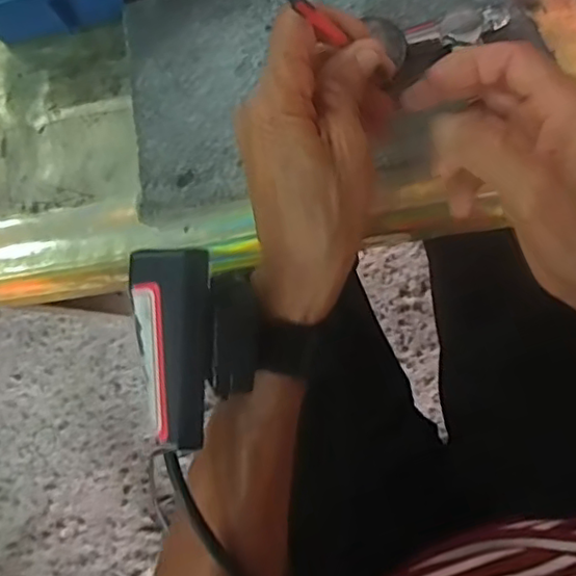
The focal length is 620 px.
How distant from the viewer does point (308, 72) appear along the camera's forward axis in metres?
0.23

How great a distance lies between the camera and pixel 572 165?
0.23 m

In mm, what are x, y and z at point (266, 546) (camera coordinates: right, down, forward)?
(-9, 96, 270)

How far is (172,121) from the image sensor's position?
34.7 centimetres

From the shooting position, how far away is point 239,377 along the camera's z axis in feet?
0.78

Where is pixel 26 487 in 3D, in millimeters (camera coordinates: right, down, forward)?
(-356, 256, 918)

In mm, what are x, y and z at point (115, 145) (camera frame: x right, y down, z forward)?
(-114, -97, 402)

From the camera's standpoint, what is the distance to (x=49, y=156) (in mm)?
403

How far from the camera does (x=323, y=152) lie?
0.765 feet

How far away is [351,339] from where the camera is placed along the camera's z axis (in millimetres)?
462

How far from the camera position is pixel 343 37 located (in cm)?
24.5

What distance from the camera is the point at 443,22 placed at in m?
0.33
